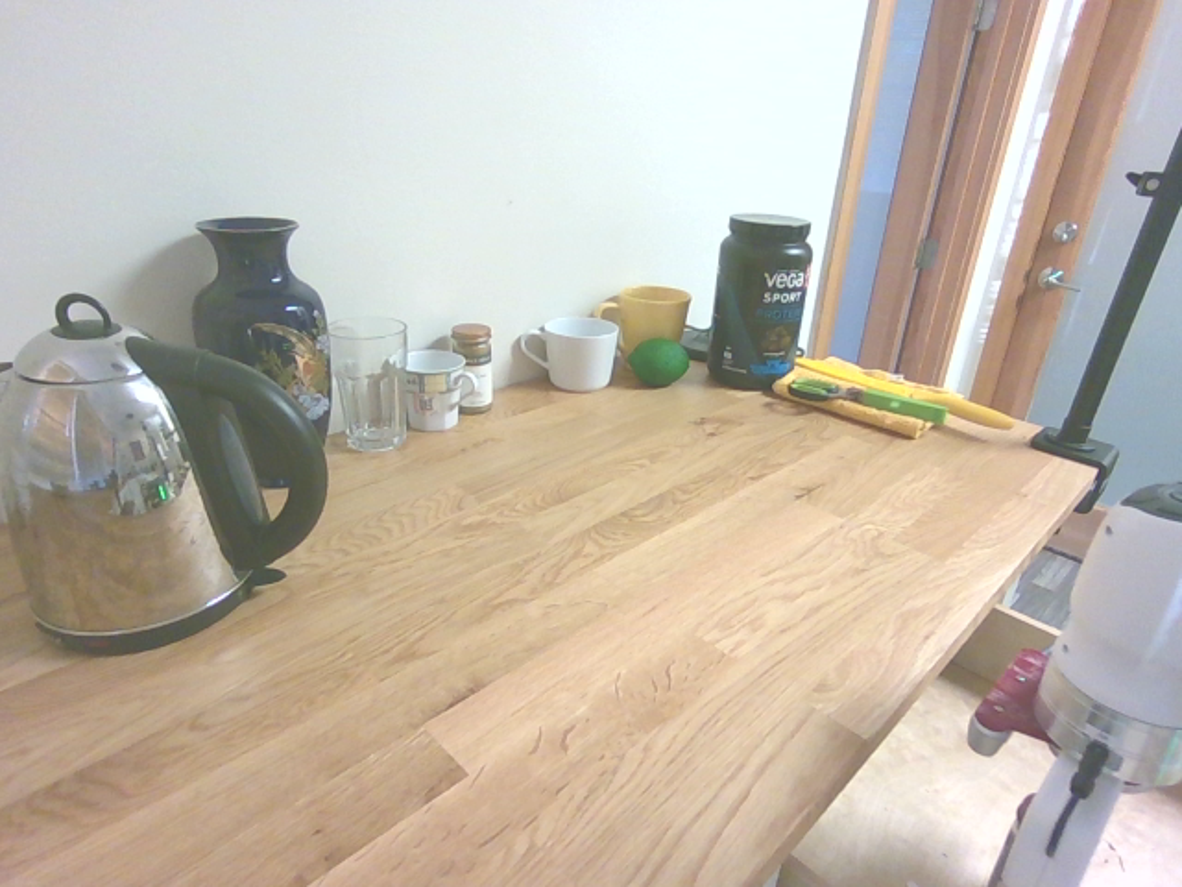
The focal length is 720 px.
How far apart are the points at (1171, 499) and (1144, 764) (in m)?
0.16
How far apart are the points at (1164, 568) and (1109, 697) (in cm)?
8.9
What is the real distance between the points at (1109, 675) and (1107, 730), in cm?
3.5
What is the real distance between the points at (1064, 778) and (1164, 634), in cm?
11.2
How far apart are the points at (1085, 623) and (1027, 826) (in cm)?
12.5
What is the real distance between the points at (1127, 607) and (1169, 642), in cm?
2.5
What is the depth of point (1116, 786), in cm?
43.8
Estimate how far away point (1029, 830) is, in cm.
42.6
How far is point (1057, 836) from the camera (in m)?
0.41
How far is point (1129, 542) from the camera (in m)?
0.41
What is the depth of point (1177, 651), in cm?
39.6
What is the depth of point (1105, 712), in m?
0.43
